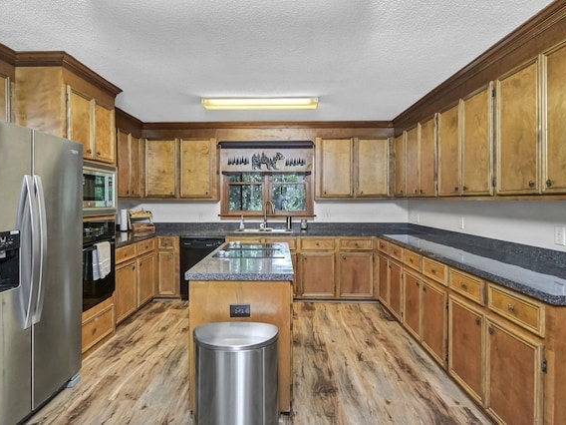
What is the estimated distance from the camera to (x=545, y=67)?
6.77 ft

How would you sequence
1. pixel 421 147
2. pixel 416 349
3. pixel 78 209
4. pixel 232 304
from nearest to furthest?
pixel 232 304
pixel 78 209
pixel 416 349
pixel 421 147

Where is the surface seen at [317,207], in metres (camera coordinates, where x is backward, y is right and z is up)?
(-5.30, 0.53, 0.09)

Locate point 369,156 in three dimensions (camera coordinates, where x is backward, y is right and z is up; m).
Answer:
(-4.96, 1.24, 0.81)

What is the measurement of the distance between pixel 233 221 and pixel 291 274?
3373mm

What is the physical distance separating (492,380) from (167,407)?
208 centimetres

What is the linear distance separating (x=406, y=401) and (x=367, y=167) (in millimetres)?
3253

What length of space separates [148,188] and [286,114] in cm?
229

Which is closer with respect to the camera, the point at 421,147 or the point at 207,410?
the point at 207,410

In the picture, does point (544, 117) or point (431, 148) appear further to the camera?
point (431, 148)

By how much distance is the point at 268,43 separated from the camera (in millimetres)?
2426

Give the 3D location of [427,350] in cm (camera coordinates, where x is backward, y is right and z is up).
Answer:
(-303, 127, -121)

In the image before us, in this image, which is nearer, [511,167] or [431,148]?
[511,167]

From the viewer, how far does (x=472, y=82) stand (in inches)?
112

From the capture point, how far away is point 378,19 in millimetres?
2124

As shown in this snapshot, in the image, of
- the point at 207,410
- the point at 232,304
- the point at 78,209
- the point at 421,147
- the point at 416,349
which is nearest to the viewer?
the point at 207,410

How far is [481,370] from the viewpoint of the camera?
219cm

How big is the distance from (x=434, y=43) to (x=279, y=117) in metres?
2.43

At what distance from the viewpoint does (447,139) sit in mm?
3267

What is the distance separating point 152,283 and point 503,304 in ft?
13.4

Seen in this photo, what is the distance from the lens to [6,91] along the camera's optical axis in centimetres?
252

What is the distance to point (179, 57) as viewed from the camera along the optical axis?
2634 millimetres

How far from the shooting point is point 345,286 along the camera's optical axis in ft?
15.5
